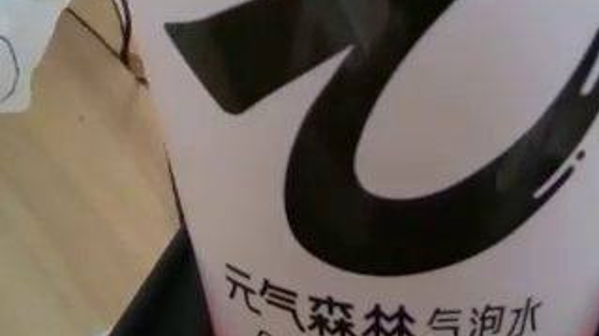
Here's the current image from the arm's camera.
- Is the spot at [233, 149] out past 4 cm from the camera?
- yes
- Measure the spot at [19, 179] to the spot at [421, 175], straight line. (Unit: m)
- about 0.298 m
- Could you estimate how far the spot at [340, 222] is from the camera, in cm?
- about 6.1 cm
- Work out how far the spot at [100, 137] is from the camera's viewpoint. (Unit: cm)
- about 40.5 cm
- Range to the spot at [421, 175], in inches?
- about 2.2 in
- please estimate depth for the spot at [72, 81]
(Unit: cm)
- about 42.6 cm
